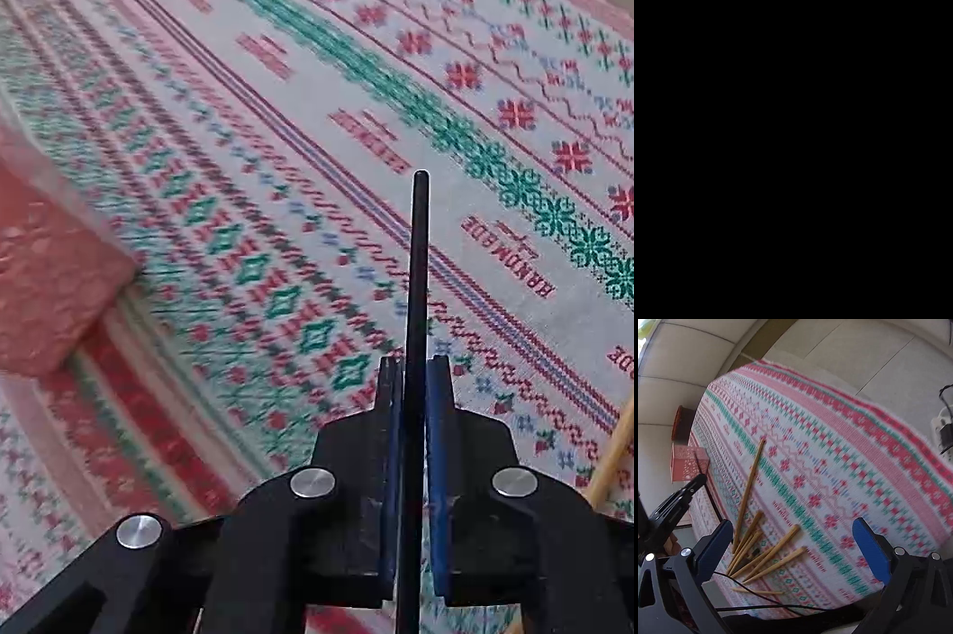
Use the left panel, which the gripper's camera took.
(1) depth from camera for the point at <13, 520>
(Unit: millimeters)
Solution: It's 208 mm away.
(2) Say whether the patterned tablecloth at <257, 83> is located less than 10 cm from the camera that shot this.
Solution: No.
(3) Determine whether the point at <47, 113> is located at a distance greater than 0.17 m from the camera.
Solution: Yes.
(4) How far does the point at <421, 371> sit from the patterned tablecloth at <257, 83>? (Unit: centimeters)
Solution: My estimate is 17.5 cm.
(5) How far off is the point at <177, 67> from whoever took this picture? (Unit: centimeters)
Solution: Depth: 24.5 cm.
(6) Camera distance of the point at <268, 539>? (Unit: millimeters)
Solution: 71 mm from the camera.
